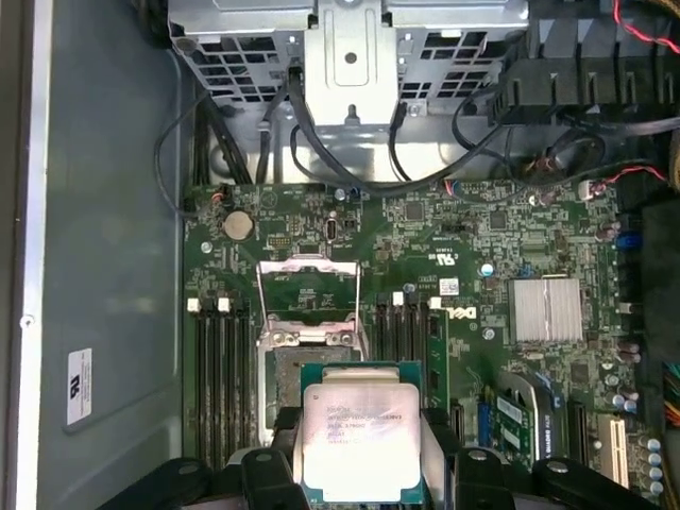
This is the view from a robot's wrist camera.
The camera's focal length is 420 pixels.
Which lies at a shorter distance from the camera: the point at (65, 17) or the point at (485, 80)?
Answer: the point at (65, 17)
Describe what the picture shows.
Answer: A gripper holds a processor above a green Dell motherboard inside an open computer case.
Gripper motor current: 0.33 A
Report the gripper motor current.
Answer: The gripper motor current is 0.33 A.
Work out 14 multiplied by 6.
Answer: 84
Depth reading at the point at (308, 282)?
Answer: 29.4cm
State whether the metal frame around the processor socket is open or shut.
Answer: open
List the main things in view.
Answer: gripper, processor, green circuit board, cables, metal case
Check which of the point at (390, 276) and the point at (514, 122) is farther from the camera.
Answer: the point at (390, 276)
